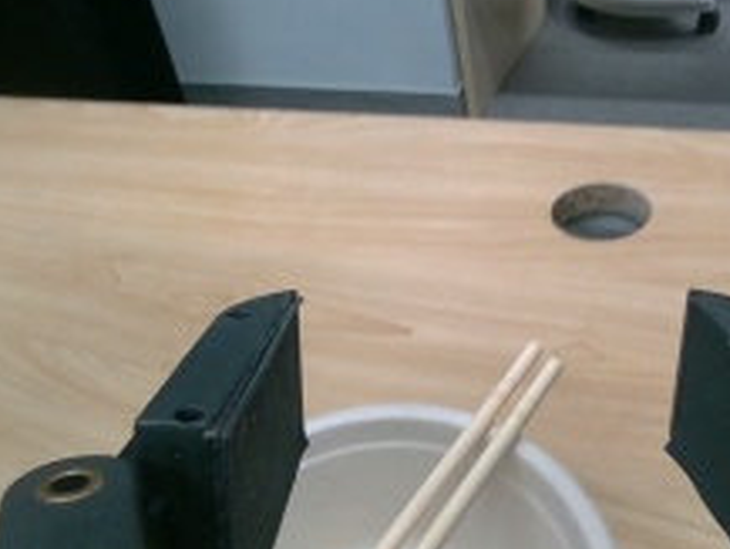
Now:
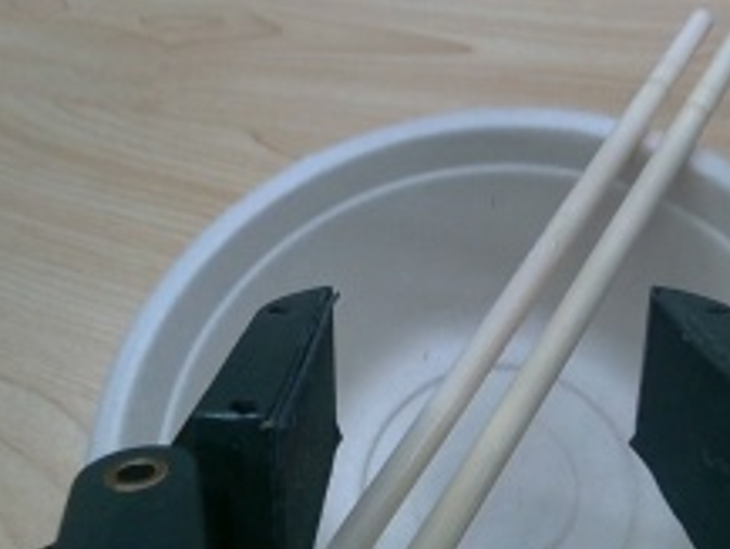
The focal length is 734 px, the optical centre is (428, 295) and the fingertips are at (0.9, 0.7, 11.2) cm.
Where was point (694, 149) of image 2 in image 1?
[518, 440]
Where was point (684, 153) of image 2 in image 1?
[510, 442]
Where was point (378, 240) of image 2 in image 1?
[319, 490]
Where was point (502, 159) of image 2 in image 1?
[402, 438]
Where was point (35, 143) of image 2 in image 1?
[85, 391]
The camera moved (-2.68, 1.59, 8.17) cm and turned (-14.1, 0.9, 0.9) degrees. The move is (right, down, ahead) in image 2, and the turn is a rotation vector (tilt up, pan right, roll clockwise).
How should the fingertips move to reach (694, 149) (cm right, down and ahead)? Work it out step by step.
Same point in image 1: (518, 440)
Lens distortion: small
Corrected for the turn = (518, 440) rotated by (14.1, -0.9, -0.9) degrees = (506, 256)
Shift in x = 506 - 694 = -188 px
Pixels from centre = 506 - 428 = 78 px
Depth = (focal length × move right - pixels from centre × move ahead) / shift = (734 × (-2.68) - 78 × 8.17) / (-188) = (-1967.12 - 637.26) / (-188) = -2604.38 / (-188) = 13.9 cm
Right of the camera = (x - centre x) × depth / focal length = (694 - 428) × 13.9 / 734 = 5.0 cm
Down from the camera = (y - centre y) × depth / focal length = (149 - 295) × 13.9 / 734 = -2.8 cm
Offset = (right, down, depth) - fingertips = (5.0, -2.8, 13.9) - (0.9, 0.7, 11.2) = (4.1, -3.5, 2.7) cm
Would the fingertips close on that exact spot? no
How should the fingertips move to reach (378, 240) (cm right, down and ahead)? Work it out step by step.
Same point in image 1: (319, 490)
Lens distortion: small
Corrected for the turn = (319, 490) rotated by (14.1, -0.9, -0.9) degrees = (313, 307)
Shift in y = 307 - 240 = 67 px
Pixels from centre = 307 - 295 = 12 px
Depth = (focal length × move down - pixels from centre × move ahead) / shift = (734 × 1.59 - 12 × 8.17) / 67 = (1167.06 - 98.04) / 67 = 1069.02 / 67 = 16.0 cm
Right of the camera = (x - centre x) × depth / focal length = (378 - 428) × 16.0 / 734 = -1.1 cm
Down from the camera = (y - centre y) × depth / focal length = (240 - 295) × 16.0 / 734 = -1.2 cm
Offset = (right, down, depth) - fingertips = (-1.1, -1.2, 16.0) - (0.9, 0.7, 11.2) = (-2.0, -1.9, 4.8) cm
Would the fingertips close on that exact spot? no
